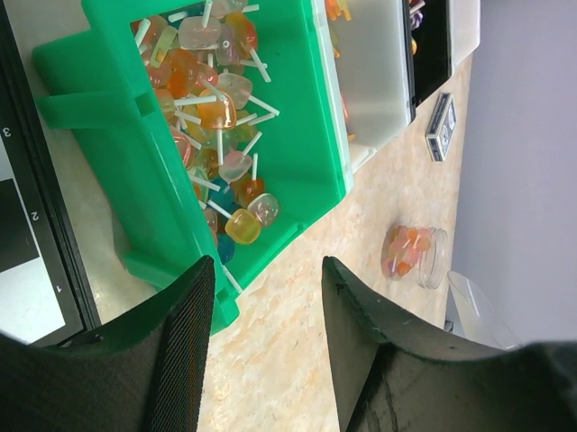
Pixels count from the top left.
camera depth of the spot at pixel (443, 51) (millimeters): 395
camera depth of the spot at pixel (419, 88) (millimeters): 426
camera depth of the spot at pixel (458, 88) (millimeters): 734
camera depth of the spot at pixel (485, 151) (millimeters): 844
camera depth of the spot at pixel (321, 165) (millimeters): 245
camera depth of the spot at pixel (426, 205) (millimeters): 665
